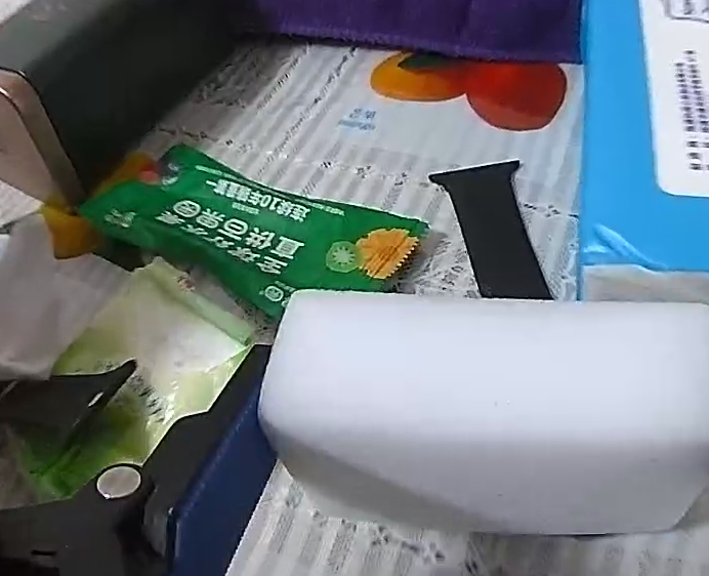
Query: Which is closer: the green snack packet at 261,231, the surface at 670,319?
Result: The surface at 670,319.
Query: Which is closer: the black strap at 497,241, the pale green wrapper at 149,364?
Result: The pale green wrapper.
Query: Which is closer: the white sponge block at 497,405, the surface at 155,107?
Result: The white sponge block at 497,405.
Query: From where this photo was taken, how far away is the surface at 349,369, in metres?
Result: 0.106 metres.
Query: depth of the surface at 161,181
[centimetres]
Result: 24.0 centimetres.
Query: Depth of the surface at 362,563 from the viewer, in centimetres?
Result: 14.6 centimetres.
